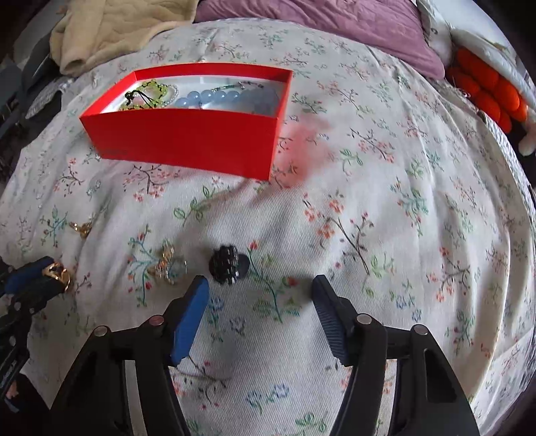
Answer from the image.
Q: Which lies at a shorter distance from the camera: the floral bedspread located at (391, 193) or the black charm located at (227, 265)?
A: black charm
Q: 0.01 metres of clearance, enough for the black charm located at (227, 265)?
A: No
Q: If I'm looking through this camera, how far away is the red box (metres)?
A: 0.125
